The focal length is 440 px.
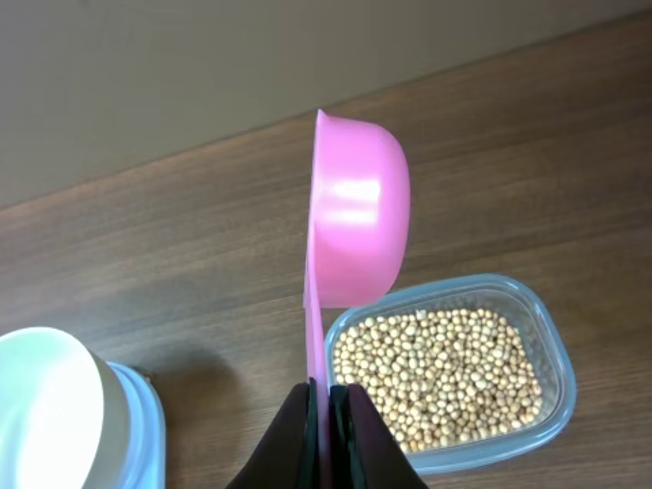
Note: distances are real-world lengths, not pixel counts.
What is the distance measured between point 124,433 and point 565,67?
55.8 cm

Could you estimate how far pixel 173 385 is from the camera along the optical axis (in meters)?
0.41

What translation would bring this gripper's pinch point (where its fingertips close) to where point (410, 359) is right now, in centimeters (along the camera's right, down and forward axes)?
(6.1, 4.8, 22.2)

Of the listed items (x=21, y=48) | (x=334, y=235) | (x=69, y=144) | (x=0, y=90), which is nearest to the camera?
(x=334, y=235)

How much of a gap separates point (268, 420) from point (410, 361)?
0.468 ft

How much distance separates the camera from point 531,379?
0.32 metres

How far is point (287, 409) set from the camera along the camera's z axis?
0.258 ft

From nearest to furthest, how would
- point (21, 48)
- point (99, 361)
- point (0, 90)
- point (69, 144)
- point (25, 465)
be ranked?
point (99, 361) → point (25, 465) → point (21, 48) → point (0, 90) → point (69, 144)

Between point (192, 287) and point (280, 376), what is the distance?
0.14 metres

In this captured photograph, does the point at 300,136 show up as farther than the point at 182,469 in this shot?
Yes

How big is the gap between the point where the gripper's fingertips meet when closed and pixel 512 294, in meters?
0.25

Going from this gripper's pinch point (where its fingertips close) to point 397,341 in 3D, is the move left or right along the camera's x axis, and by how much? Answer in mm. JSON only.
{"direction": "right", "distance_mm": 52}

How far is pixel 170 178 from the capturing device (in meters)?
0.55

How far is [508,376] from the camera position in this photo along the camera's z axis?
0.32 meters

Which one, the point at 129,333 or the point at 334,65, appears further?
the point at 334,65

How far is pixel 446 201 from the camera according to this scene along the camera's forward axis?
437 millimetres

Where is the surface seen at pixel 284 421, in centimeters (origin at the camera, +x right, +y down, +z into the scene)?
(-0.7, 3.0, 7.4)

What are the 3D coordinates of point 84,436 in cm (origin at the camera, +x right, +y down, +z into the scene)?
(-20.2, 16.1, 36.8)

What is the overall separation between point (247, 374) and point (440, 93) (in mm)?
372

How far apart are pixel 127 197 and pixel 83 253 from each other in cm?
8.4

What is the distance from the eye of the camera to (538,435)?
0.869ft

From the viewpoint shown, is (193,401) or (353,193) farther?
(193,401)

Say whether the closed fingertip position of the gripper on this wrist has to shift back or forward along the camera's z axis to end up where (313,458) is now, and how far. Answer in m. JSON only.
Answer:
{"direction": "back", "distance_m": 0.023}

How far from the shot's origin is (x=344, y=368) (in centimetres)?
31.2

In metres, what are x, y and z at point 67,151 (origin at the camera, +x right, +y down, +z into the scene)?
(-0.313, -0.113, 0.532)

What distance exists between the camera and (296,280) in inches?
17.14

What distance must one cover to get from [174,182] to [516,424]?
1.459 ft
